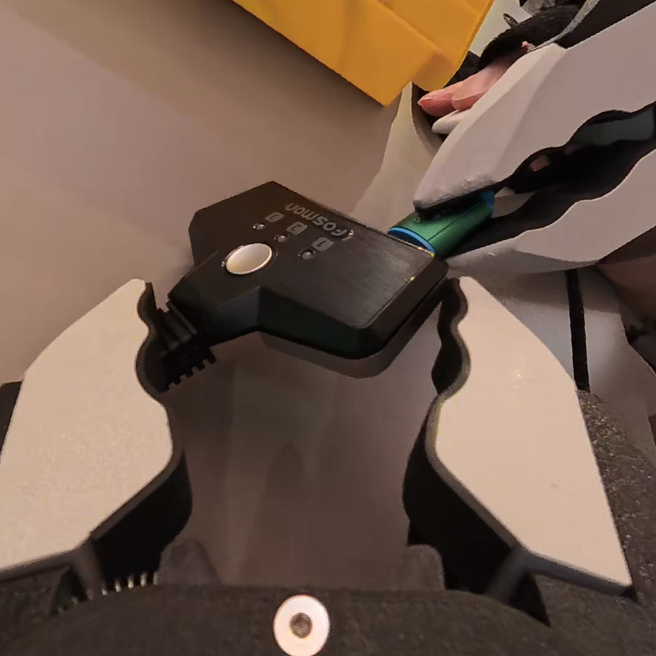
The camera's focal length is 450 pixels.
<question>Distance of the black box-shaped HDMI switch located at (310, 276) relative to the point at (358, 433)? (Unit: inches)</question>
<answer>3.5in</answer>
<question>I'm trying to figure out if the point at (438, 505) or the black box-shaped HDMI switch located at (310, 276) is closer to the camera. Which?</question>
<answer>the point at (438, 505)</answer>
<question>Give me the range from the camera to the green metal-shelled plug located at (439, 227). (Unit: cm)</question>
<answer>13.1cm</answer>
